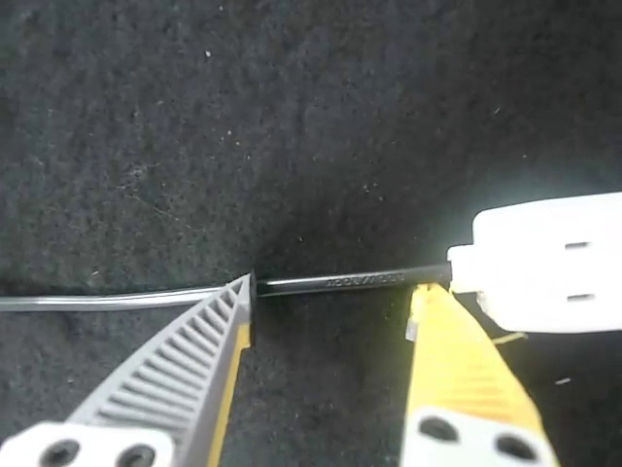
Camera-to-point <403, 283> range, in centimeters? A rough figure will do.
The camera is 12 cm from point <403, 283>.
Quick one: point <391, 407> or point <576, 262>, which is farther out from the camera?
Point <391, 407>, by depth.
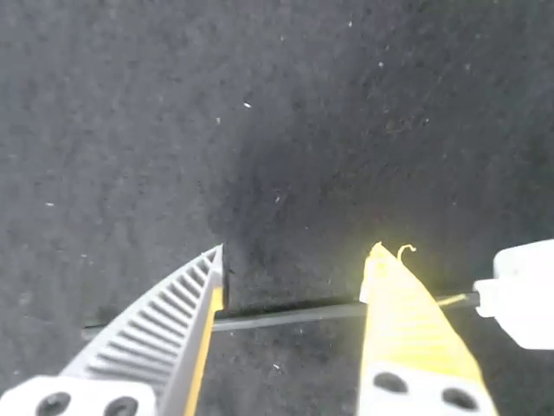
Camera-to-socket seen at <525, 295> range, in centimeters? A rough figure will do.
The camera is 12 cm from the socket seen at <525, 295>.
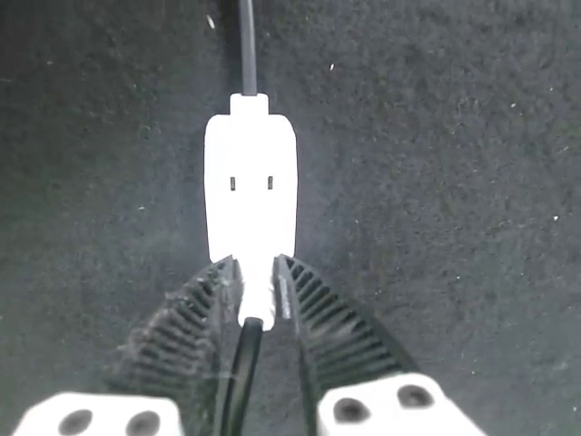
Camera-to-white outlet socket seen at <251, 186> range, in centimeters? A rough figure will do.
The camera is 14 cm from the white outlet socket seen at <251, 186>.
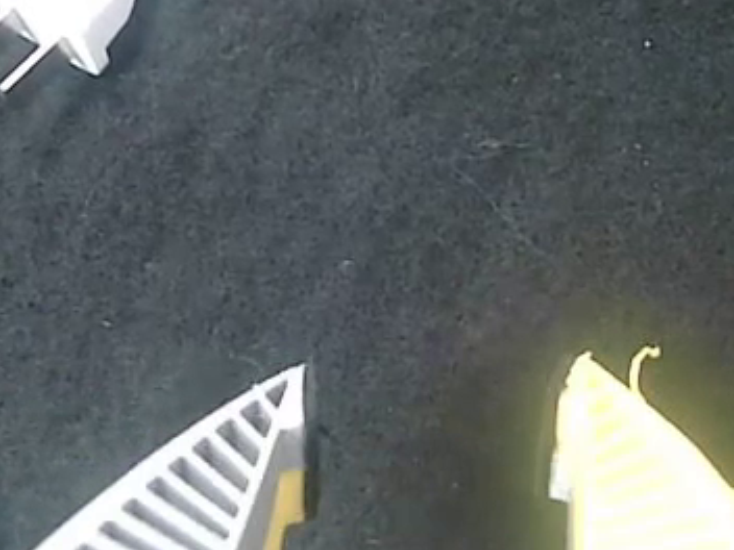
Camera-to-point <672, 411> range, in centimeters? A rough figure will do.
The camera is 15 cm from point <672, 411>.
